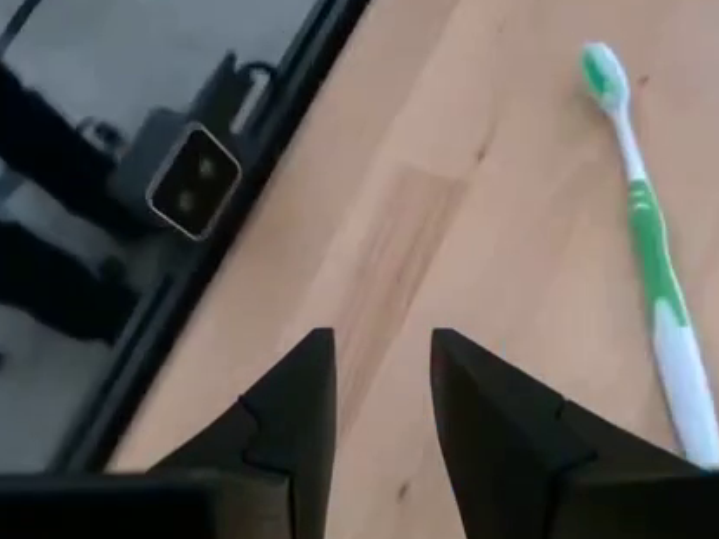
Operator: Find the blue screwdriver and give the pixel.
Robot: Not in the image
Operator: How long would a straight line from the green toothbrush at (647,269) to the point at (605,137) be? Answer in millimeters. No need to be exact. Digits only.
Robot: 62
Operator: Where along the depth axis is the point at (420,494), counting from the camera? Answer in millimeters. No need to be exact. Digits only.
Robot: 218
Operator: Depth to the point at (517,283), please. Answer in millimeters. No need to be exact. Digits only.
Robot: 234
